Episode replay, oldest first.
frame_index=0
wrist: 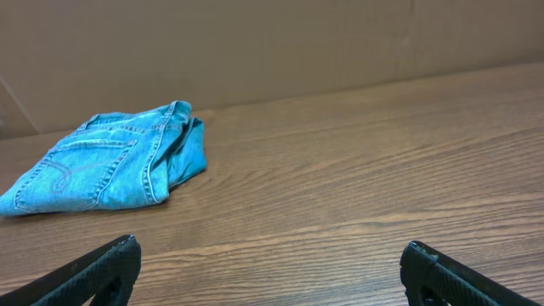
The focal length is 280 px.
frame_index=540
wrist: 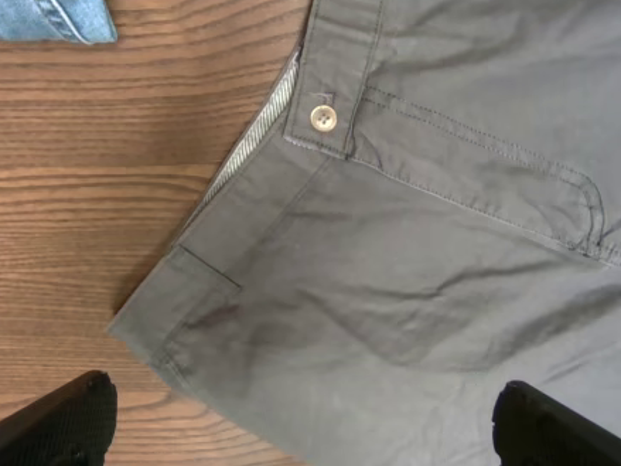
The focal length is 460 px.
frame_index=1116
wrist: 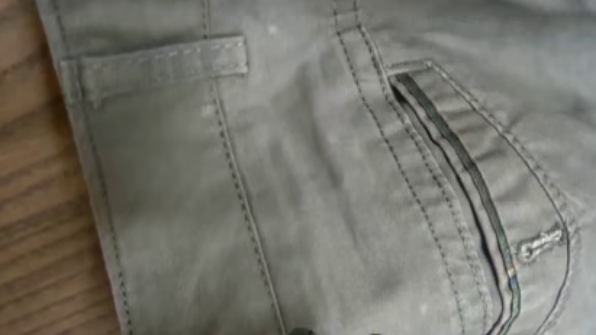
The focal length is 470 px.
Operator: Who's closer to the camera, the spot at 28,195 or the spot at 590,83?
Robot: The spot at 28,195, by the look of it.
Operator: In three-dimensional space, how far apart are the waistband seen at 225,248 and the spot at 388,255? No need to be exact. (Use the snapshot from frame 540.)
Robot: It comes to 107 millimetres.
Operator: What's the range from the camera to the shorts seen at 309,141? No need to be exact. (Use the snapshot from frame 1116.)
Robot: Maybe 157 millimetres.
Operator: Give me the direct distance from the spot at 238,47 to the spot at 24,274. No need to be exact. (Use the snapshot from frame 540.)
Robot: It's about 204 millimetres.
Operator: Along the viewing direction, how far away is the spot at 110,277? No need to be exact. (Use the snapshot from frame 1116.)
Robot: Approximately 144 millimetres.
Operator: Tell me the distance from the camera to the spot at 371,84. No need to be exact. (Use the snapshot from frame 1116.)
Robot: Approximately 164 millimetres.
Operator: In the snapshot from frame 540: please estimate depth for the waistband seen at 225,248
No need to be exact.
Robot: I'd say 300 millimetres.
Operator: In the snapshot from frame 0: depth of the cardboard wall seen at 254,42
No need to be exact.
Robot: About 544 millimetres from the camera.
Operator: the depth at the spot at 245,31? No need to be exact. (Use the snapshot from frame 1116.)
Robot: Around 155 millimetres.
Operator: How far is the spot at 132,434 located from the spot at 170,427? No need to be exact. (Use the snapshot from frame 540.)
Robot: About 30 millimetres apart.
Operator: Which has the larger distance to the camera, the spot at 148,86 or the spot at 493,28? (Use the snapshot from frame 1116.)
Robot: Probably the spot at 493,28.
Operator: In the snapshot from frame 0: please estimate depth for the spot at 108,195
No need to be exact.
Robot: Roughly 351 millimetres.
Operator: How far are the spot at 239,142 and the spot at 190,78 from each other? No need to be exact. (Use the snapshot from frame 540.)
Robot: Approximately 46 millimetres.
